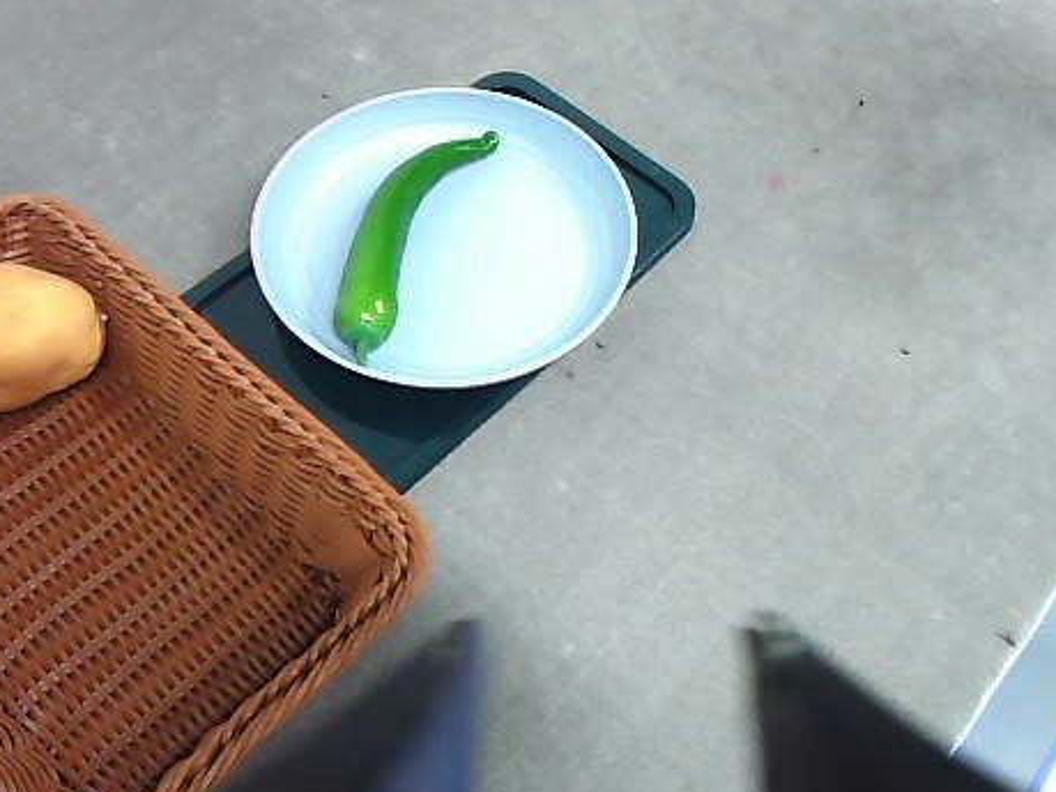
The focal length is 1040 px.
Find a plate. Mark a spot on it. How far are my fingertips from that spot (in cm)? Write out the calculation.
Where the fingertips would meet: pixel (615, 650), depth ~ 13.3 cm
Plate: pixel (518, 254), depth ~ 58.1 cm
Ahead = object depth - fingertip depth = 58.1 - 13.3 = 44.8 cm
Right of the fingertips ~ -5.4 cm
Down from the fingertips ~ -13.0 cm
Distance = sqrt(ahead**2 + right**2 + down**2) = sqrt(44.8**2 + (-5.4)**2 + (-13.0)**2) = 47.0 cm
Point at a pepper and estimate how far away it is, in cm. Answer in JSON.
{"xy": [364, 309], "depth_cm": 52.4}
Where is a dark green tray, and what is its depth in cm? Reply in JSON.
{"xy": [401, 427], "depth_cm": 52.3}
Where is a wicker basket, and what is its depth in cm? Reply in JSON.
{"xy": [109, 597], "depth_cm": 46.1}
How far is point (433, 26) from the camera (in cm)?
67.0
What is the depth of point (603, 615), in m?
0.485
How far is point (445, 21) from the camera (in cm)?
67.3
